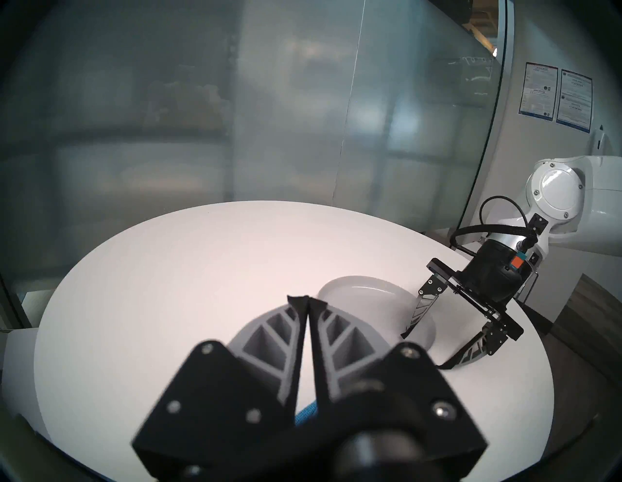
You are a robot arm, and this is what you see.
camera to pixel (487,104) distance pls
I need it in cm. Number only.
140.6

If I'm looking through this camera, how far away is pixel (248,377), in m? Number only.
0.065

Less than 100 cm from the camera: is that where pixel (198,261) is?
Yep.

